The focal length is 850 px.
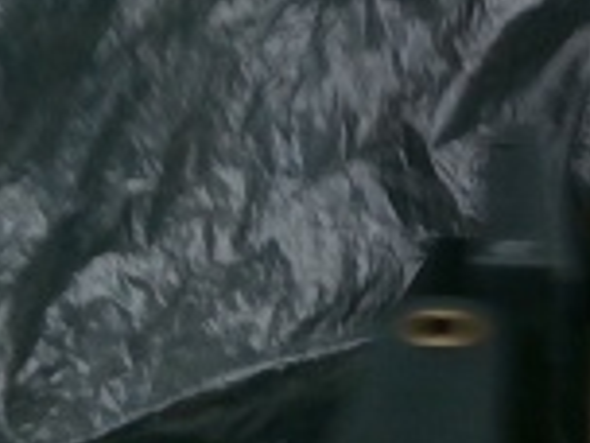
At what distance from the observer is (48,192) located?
0.124m

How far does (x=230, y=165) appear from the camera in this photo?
0.122m

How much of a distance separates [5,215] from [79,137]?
0.014 meters

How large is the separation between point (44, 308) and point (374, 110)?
49 millimetres

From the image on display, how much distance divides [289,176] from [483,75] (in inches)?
1.26

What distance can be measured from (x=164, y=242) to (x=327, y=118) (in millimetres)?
28

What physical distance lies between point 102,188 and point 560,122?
0.208ft

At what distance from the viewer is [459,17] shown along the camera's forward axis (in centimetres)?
12.8

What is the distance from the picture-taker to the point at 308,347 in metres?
0.104

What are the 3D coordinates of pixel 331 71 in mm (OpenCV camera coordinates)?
(6, -22, 127)

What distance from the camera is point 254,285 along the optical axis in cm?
11.0

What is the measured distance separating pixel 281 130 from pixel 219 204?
0.046ft

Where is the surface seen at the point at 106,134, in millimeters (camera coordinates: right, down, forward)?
(-26, -13, 128)

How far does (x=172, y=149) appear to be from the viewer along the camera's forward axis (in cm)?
12.5

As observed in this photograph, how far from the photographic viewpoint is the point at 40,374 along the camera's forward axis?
0.358 ft

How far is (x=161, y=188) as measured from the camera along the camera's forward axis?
122 millimetres

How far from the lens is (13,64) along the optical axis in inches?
5.38

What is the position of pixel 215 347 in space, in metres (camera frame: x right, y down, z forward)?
(-0.009, 0.015, 0.106)
